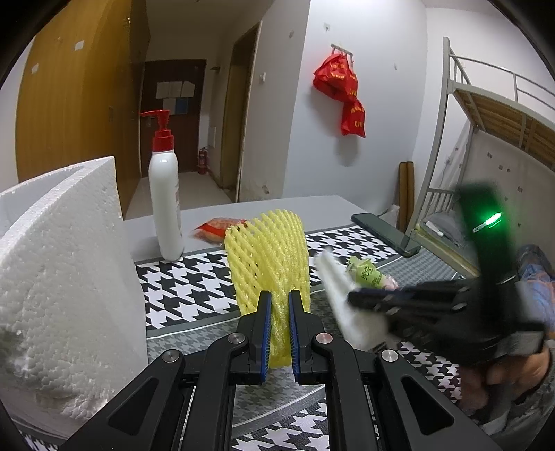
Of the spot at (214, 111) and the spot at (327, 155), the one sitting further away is the spot at (214, 111).
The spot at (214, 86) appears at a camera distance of 263cm.
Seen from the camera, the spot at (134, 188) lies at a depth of 243cm.
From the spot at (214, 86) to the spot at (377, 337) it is 371cm.
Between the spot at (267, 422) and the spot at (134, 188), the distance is 319cm.
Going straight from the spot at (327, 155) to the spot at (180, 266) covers 139cm.
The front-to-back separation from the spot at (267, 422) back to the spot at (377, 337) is 5cm.
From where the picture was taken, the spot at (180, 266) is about 27cm away.
